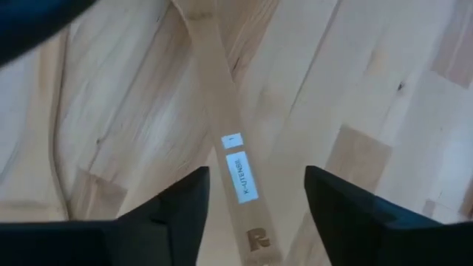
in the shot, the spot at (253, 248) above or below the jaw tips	below
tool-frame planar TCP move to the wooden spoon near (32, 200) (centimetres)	16.1 left, 4.8 down
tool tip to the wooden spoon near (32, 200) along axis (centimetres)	4.9
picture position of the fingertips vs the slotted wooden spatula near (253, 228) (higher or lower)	higher
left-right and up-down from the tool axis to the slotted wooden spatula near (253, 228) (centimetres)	0.2 right, 7.4 down
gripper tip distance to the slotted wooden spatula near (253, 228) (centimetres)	9.0
